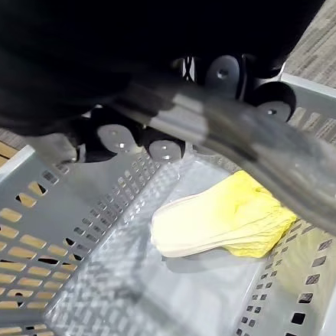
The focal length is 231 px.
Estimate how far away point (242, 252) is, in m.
0.29
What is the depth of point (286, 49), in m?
0.06
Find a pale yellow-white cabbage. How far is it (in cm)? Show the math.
Location: (223, 223)
Opposite edges: (206, 189), (236, 256)
Apparent size = √((236 - 206)² + (256 - 189)²) = 73 px
True size ≈ 9.0 cm
Distance from the camera = focal length · true size / apparent size = 231 · 9.0 / 73 = 28.5 cm
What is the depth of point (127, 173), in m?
0.32
